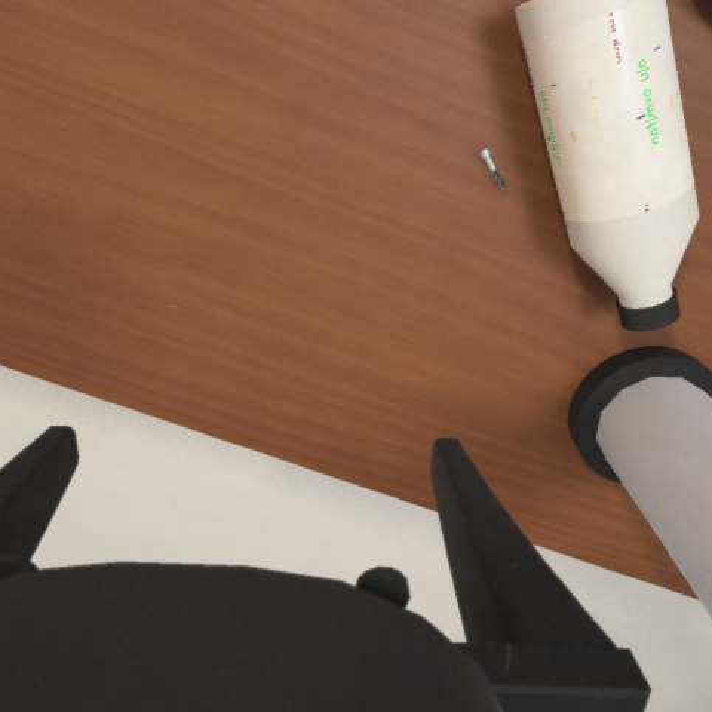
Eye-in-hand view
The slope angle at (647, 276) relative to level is 29°.
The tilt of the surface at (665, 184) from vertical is 75°.
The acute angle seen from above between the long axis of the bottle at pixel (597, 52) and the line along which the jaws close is 67°.
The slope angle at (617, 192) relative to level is 24°.
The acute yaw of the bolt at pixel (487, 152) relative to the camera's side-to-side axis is 58°.
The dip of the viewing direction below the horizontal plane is 66°.
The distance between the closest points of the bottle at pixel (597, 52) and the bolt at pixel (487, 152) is 2.6 cm.
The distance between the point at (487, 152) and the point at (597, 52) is 7.7 cm.
